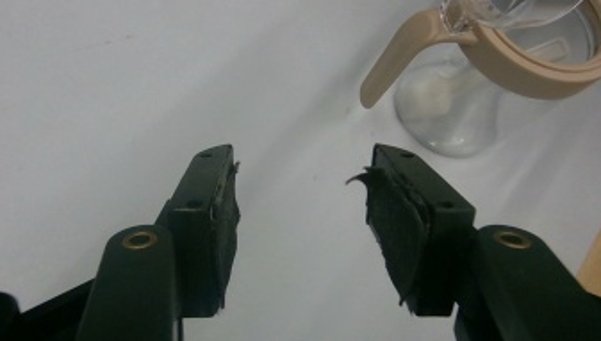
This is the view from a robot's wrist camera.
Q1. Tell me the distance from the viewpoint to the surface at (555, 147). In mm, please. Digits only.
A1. 284

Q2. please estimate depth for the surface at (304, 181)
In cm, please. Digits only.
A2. 24.0

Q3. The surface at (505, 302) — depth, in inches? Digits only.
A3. 2.4

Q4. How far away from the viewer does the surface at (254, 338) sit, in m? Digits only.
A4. 0.201

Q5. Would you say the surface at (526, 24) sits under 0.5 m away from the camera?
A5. yes

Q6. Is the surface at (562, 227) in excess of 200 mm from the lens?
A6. yes

